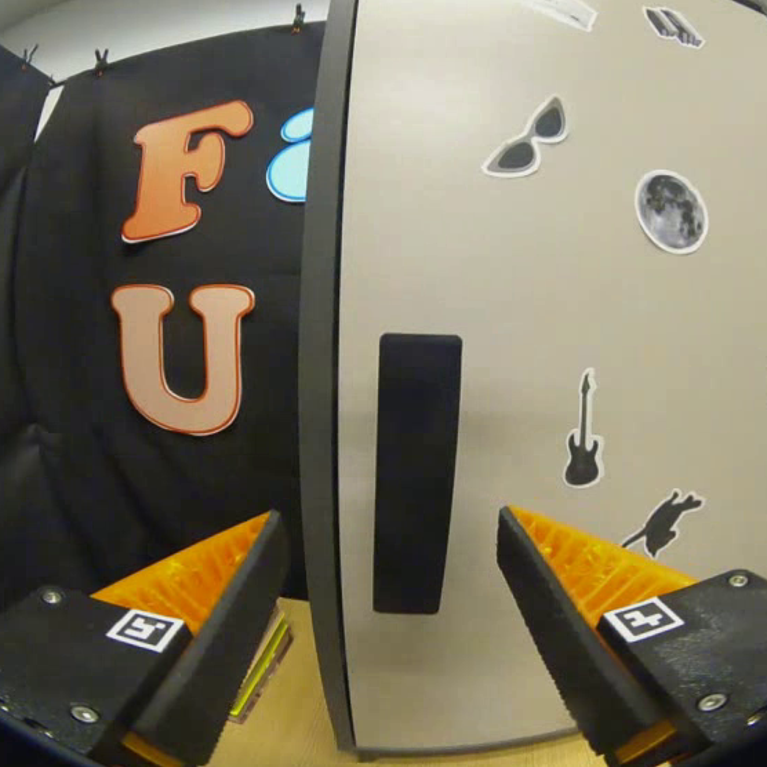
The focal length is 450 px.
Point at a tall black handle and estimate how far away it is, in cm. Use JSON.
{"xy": [417, 475], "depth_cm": 17.0}
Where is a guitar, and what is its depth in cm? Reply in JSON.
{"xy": [581, 442], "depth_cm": 18.3}
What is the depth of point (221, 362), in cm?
68.3
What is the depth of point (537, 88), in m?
0.182
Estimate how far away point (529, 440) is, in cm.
18.3
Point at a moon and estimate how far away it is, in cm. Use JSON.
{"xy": [669, 211], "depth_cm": 18.1}
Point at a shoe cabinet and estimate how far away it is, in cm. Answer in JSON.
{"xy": [600, 340], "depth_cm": 18.2}
